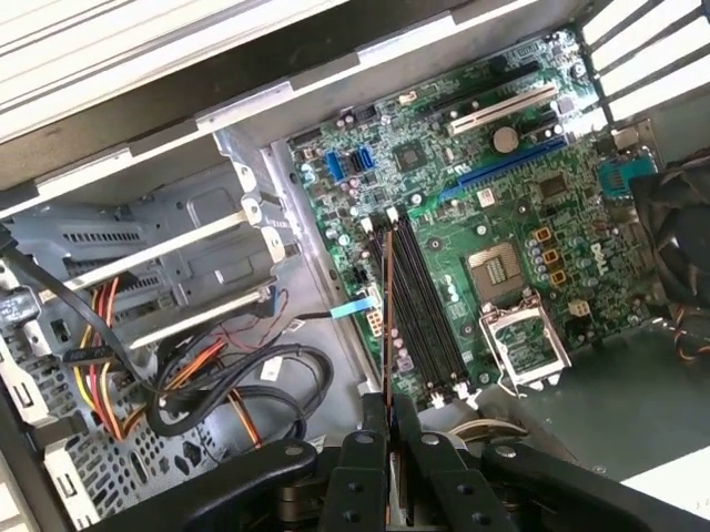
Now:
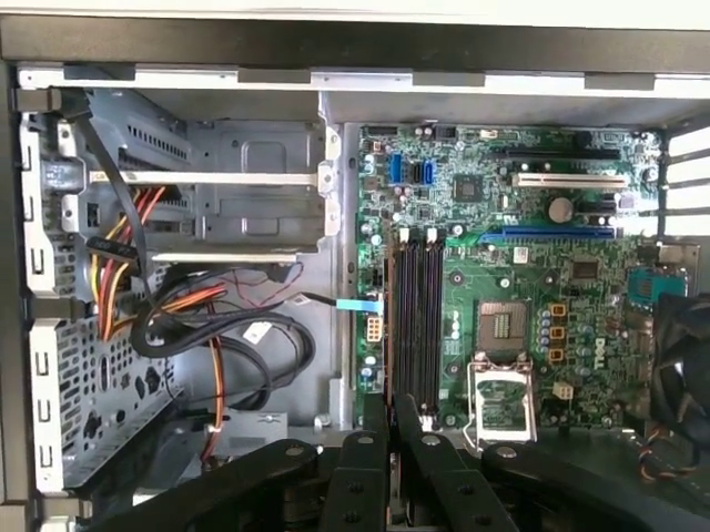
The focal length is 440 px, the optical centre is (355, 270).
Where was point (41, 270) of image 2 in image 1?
[30, 402]
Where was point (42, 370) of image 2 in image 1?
[70, 491]
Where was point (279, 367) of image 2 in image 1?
[304, 394]
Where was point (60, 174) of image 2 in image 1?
[15, 306]
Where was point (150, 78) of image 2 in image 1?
[52, 187]
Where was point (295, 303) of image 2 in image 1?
[292, 329]
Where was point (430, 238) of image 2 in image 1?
[393, 218]
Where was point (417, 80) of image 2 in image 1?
[296, 84]
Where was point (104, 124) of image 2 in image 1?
[37, 244]
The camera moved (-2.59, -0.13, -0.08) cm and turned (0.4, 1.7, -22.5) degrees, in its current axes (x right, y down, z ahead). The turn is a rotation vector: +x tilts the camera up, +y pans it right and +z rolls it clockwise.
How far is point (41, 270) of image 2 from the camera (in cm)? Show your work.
In image 1: (30, 402)
Lens distortion: small
Without the rotation = (30, 402) rotated by (-0.4, -1.7, 22.5) degrees = (-18, 268)
Parallax in x = -18 - 41 = -59 px
Pixels from centre = -18 - 355 = -373 px
Depth = (focal length × move right - pixels from centre × move ahead) / parallax = (440 × (-2.59) - (-373) × (-0.08)) / (-59) = (-1139.6 - 29.84) / (-59) = -1169.44 / (-59) = 19.8 cm
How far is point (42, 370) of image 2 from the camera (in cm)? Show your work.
In image 1: (70, 491)
Lens distortion: small
Without the rotation = (70, 491) rotated by (-0.4, -1.7, 22.5) degrees = (-15, 368)
Parallax in x = -15 - 42 = -57 px
Pixels from centre = -15 - 355 = -370 px
Depth = (focal length × move right - pixels from centre × move ahead) / parallax = (440 × (-2.59) - (-370) × (-0.08)) / (-57) = (-1139.6 - 29.6) / (-57) = -1169.2 / (-57) = 20.5 cm
